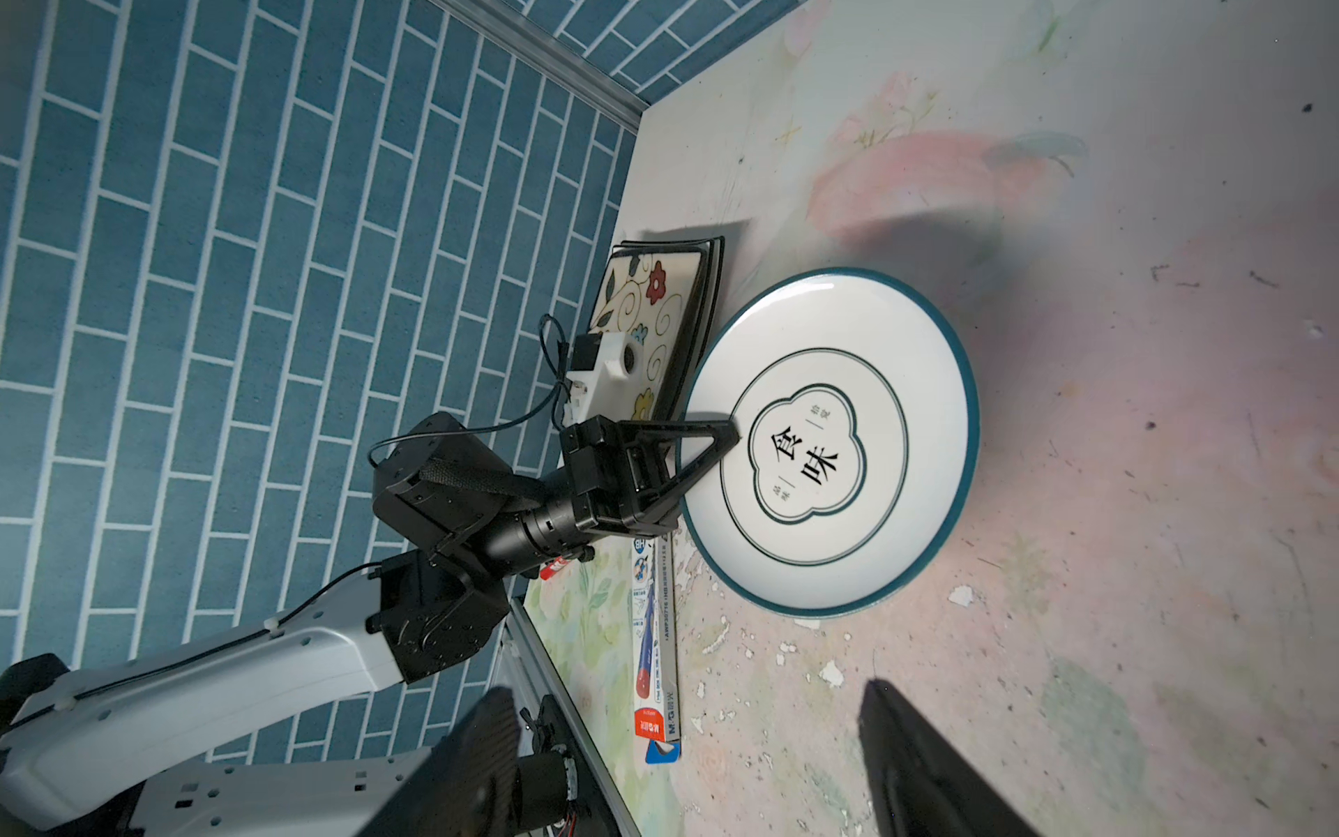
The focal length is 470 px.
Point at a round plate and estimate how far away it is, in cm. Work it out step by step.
Pixel: (825, 510)
Edge pixels: (740, 440), (976, 446)
Apparent size = sqrt((976 - 740)^2 + (446 - 440)^2) = 236 px
Actual size: about 12.6 cm
Depth = focal length * actual size / apparent size = 470 * 12.6 / 236 = 25.1 cm
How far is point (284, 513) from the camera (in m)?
0.586
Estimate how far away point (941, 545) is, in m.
0.204
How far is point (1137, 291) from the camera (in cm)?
20.9
